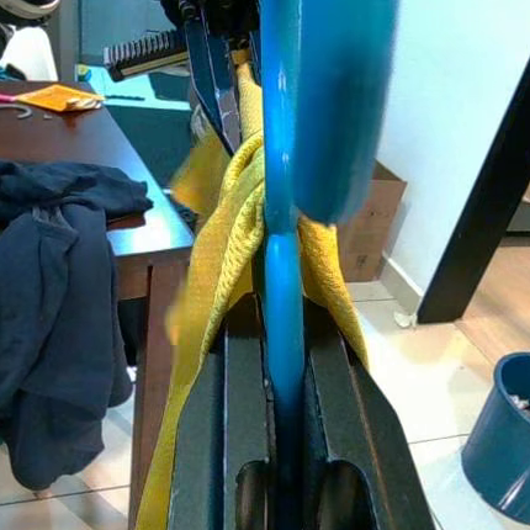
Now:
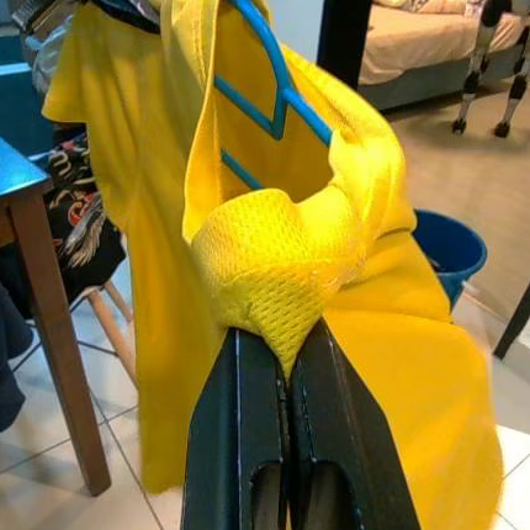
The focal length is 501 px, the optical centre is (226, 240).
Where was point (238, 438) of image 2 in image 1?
on the gripper
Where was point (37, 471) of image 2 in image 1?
[86, 509]
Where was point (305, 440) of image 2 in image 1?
on the gripper
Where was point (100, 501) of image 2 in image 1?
out of view
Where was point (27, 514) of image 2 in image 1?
out of view
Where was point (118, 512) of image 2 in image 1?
out of view
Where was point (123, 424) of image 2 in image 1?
hidden
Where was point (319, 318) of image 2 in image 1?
on the gripper
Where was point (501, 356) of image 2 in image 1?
out of view
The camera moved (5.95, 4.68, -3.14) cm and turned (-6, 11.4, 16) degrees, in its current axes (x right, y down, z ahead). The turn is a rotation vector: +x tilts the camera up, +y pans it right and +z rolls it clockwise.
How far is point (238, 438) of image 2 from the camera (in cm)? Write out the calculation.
Match in image 1: it moves with the camera, so can't triangulate
Depth by eye ≈ 6.8 cm
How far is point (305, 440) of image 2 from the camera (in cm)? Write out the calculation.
Match in image 1: it moves with the camera, so can't triangulate
Depth by eye ≈ 6.9 cm
